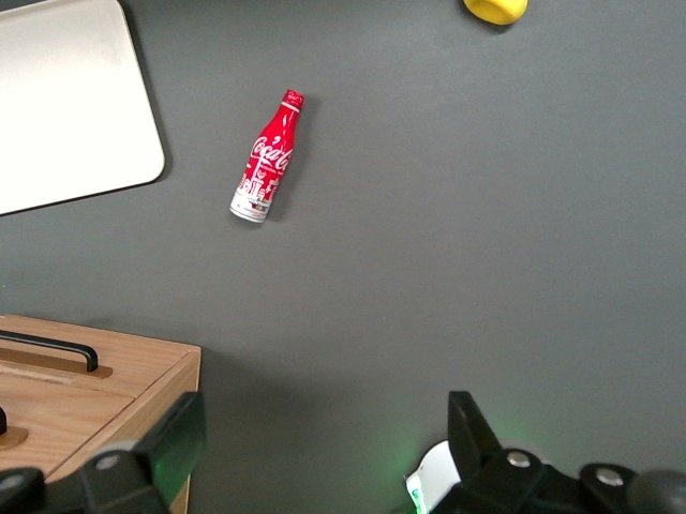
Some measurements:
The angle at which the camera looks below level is 79°.
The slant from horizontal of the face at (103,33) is 0°.
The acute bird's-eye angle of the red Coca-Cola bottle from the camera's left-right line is 65°.
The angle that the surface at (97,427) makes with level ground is 89°.
